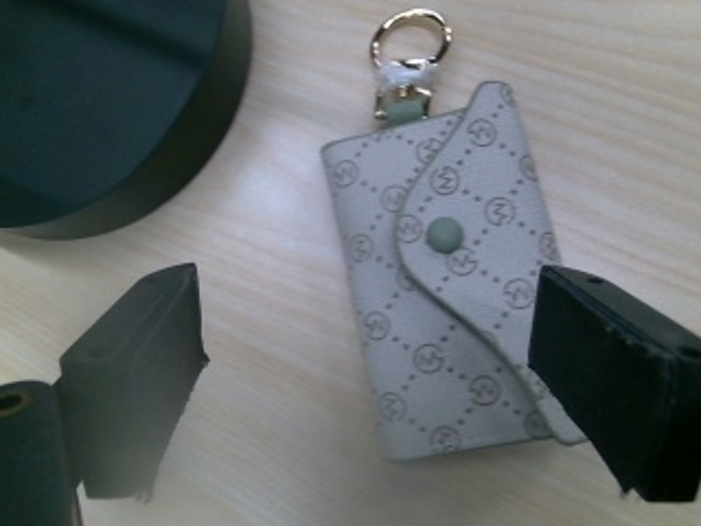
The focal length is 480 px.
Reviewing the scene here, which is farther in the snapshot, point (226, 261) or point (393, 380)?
point (226, 261)

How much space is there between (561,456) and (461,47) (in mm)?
143

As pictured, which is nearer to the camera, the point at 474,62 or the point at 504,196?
the point at 504,196

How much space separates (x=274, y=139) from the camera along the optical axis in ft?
0.57

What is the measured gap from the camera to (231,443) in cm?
16.5

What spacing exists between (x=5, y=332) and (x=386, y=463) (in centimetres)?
15.3

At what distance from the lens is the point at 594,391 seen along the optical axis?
82mm

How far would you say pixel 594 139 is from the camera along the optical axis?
165 mm

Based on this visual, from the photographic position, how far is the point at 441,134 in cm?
14.9

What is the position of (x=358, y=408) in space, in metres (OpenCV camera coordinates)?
(0.002, 0.050, 0.162)

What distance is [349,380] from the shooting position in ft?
0.54

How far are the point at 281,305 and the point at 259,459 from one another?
54mm

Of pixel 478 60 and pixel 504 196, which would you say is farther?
pixel 478 60

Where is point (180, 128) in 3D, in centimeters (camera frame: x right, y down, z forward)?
(-5.5, -4.4, 15.2)

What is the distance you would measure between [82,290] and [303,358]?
0.09 metres

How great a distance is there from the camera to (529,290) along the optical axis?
136 millimetres

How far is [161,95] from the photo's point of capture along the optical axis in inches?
7.04

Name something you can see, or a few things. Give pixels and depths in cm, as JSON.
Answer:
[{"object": "key pouch", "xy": [452, 318], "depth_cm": 14.1}]
